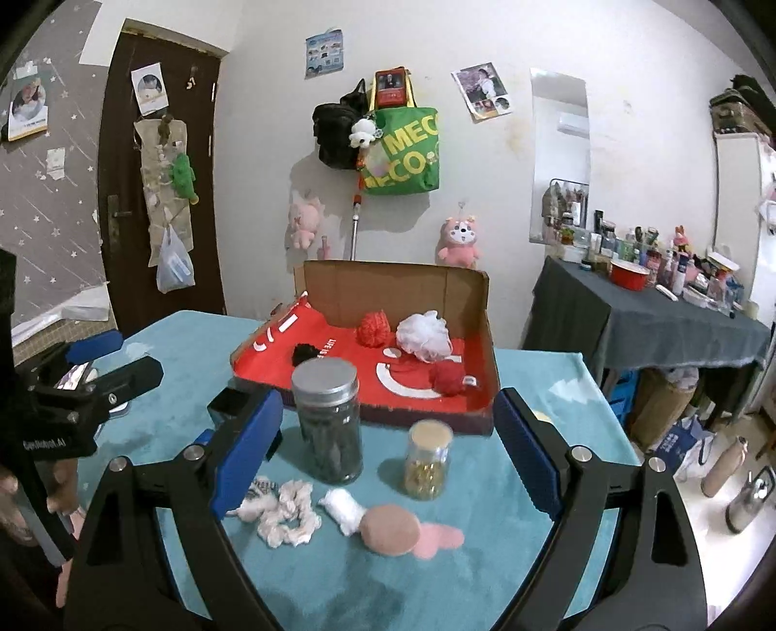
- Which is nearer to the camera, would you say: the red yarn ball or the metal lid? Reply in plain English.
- The metal lid is closer.
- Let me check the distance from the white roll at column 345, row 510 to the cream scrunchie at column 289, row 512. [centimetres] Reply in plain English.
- Approximately 5.2 cm.
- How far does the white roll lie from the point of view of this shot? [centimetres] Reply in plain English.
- Looks like 22.6 cm.
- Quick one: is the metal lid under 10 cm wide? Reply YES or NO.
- YES
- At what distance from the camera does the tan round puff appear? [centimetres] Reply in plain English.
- 20.8 cm, roughly.
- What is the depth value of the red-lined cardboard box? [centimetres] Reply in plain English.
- Somewhere near 39.6 cm.
